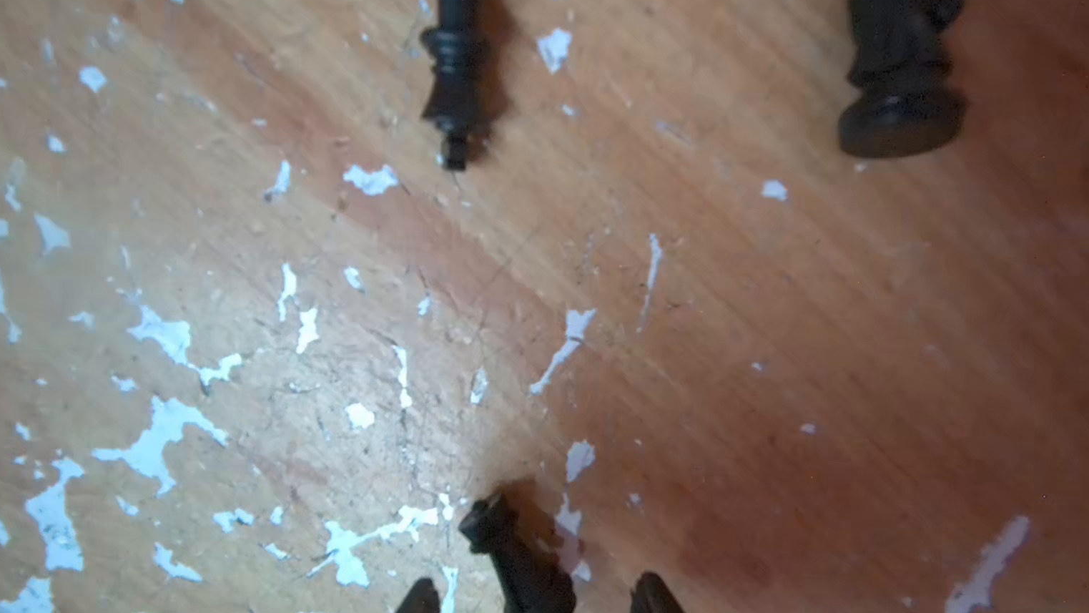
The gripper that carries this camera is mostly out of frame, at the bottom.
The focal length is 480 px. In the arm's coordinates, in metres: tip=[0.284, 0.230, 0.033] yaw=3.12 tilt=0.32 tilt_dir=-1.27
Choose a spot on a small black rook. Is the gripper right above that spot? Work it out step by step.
Small black rook: pixel (521, 580)
Going straight down, the gripper lands at: (545, 571)
Offset right in the picture ≈ -0.005 m
Offset up in the picture ≈ -0.001 m
Picture right, in the arm's axes = (cos(yaw), sin(yaw)) = (cos(3.12), sin(3.12)) = (-1.000, 0.022)
Picture up, in the arm's axes = (-sin(yaw), cos(yaw)) = (-0.022, -1.000)
Move = offset right * picture right + offset up * picture up = -0.005 * (-1.000, 0.022) + (-0.001) * (-0.022, -1.000) = (0.005, 0.001) m
Target = tip + move = (0.284, 0.230) + (0.005, 0.001) = (0.289, 0.231) m
Distance to move = sqrt(0.005^2 + 0.001^2) = 0.005 m
Lined up (within 0.02 m)? 0.005 < 0.02, so yes
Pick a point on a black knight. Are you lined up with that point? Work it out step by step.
Black knight: pixel (903, 60)
Going straight down, the gripper lands at: (545, 571)
Offset right in the picture ≈ 0.059 m
Offset up in the picture ≈ 0.093 m
Picture right, in the arm's axes = (cos(yaw), sin(yaw)) = (cos(3.12), sin(3.12)) = (-1.000, 0.022)
Picture up, in the arm's axes = (-sin(yaw), cos(yaw)) = (-0.022, -1.000)
Move = offset right * picture right + offset up * picture up = 0.059 * (-1.000, 0.022) + 0.093 * (-0.022, -1.000) = (-0.061, -0.092) m
Target = tip + move = (0.284, 0.230) + (-0.061, -0.092) = (0.223, 0.138) m
Distance to move = sqrt((-0.061)^2 + (-0.092)^2) = 0.110 m
Lined up (within 0.02 m)? 0.110 >= 0.02, so no
